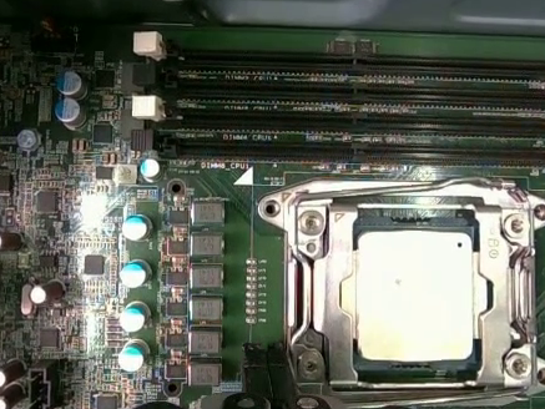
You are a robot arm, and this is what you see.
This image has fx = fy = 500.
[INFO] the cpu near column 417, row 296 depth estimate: 0.167 meters.
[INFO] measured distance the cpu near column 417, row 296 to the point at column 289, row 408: 0.070 meters.
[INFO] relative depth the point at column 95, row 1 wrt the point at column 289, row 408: 0.040 meters.
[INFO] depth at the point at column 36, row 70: 0.165 meters.
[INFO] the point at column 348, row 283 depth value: 0.166 meters.
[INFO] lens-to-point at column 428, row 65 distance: 0.176 meters.
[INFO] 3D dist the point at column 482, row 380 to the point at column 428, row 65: 0.109 meters.
